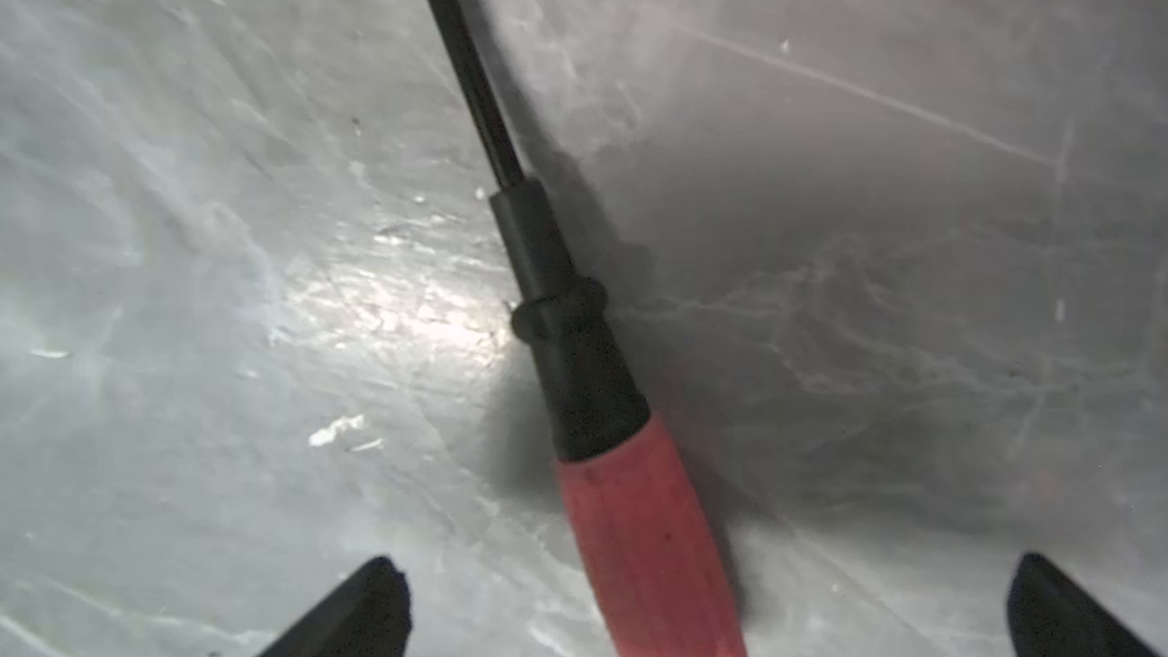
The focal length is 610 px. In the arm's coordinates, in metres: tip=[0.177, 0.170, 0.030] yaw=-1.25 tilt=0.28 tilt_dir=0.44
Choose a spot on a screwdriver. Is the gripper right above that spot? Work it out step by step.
Screwdriver: at (647, 549)
Going straight down, the gripper lands at: (678, 574)
Error right in the picture ≈ -0.006 m
Error up in the picture ≈ 0.004 m
Picture right, in the arm's axes = (cos(yaw), sin(yaw)) = (cos(-1.25), sin(-1.25)) = (0.315, -0.949)
Picture up, in the arm's axes = (-sin(yaw), cos(yaw)) = (0.949, 0.315)
Move = error right × picture right + error up × picture up = -0.006 × (0.315, -0.949) + 0.004 × (0.949, 0.315) = (0.002, 0.007) m
Goal = tip + move = (0.177, 0.170) + (0.002, 0.007) = (0.179, 0.177) m
Distance to move = √(0.002² + 0.007²) = 0.007 m
Lined up (within 0.02 m)? 0.007 < 0.02, so yes
